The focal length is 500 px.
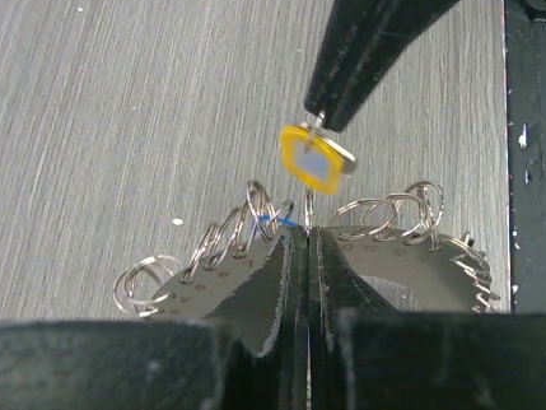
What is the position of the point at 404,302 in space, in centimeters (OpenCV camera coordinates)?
(7.0, 5.1, 26.3)

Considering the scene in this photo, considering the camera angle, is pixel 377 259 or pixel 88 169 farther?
pixel 88 169

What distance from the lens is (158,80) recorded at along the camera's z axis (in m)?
0.324

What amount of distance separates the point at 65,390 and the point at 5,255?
0.987 ft

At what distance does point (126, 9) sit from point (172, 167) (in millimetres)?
124

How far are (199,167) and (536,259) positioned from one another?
200 millimetres

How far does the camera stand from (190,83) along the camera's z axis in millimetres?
321

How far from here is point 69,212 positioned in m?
0.304

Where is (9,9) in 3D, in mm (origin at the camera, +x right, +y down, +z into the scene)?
(-182, -135, 353)

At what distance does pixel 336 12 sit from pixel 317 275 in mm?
58

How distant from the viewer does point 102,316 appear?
0.283m

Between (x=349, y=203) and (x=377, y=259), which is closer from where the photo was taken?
(x=377, y=259)

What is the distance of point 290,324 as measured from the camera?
82 millimetres

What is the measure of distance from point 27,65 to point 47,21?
0.036m

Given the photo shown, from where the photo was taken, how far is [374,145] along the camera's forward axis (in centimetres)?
29.5

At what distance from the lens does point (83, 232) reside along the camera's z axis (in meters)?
0.299

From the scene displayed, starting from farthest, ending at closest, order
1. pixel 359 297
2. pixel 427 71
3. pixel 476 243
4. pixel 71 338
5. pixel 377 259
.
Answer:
pixel 427 71 > pixel 476 243 > pixel 377 259 > pixel 359 297 > pixel 71 338

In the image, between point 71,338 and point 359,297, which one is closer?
point 71,338

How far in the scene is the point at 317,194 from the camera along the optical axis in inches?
11.41

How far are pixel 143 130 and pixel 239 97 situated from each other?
6.3 centimetres

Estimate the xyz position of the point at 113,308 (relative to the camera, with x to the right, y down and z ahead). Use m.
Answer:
(-0.086, 0.056, 0.284)

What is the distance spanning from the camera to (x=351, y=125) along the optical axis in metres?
0.300

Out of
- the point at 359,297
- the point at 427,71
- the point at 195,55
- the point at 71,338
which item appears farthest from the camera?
the point at 195,55
